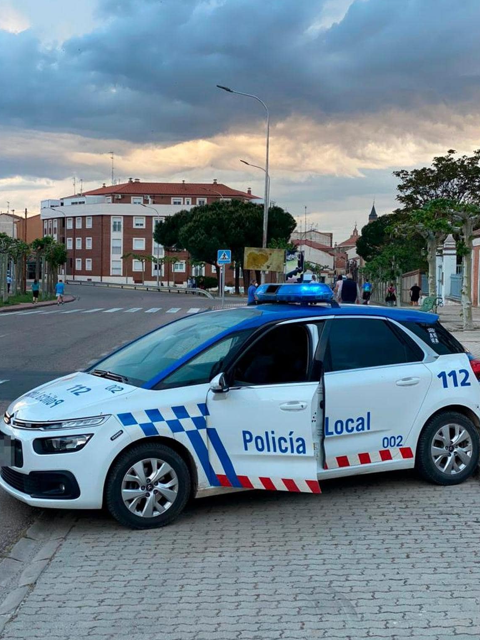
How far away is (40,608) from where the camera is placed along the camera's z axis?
160 inches

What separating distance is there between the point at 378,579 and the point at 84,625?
1665 millimetres

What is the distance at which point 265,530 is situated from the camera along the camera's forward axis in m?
5.37

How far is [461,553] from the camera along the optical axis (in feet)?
15.8

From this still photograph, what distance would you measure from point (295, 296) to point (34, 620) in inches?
135

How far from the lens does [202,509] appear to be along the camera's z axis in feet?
19.3

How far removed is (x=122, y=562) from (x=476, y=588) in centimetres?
211

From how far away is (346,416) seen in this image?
586 centimetres

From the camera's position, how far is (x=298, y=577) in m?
4.46

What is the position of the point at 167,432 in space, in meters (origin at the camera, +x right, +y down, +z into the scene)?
(-0.51, 0.78, 5.34)

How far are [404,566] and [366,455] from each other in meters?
1.43

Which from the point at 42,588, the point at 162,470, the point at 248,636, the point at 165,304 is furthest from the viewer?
the point at 165,304

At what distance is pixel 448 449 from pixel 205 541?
2363 millimetres

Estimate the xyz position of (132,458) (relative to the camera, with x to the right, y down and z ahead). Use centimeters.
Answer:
(-74, 95, 527)

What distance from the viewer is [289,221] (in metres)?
78.1

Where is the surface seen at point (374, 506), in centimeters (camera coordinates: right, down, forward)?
(104, 144, 592)

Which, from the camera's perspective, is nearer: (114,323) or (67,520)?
(67,520)

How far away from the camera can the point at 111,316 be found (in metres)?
33.1

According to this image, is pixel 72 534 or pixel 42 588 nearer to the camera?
pixel 42 588

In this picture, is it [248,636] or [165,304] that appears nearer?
[248,636]

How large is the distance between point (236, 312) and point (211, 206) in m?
72.1

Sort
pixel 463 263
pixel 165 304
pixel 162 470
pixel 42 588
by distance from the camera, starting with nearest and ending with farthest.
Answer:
pixel 42 588 < pixel 162 470 < pixel 463 263 < pixel 165 304

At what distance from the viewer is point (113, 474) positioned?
5.25 metres
